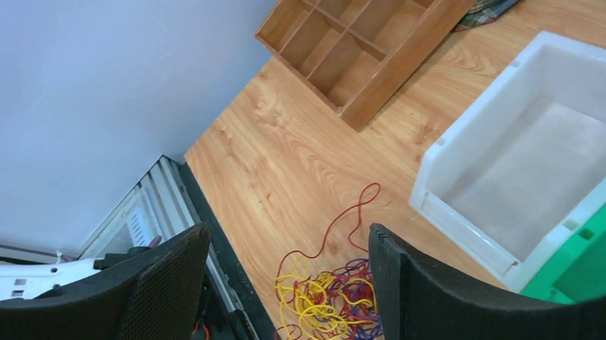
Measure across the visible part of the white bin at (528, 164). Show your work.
Physical span: about 12.2 cm
Edge pixels: (483, 92), (601, 205)
Span in the image = sqrt((601 - 483)^2 + (205 - 92)^2) = 163 px
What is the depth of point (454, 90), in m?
0.390
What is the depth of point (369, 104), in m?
0.414
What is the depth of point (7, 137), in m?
0.504
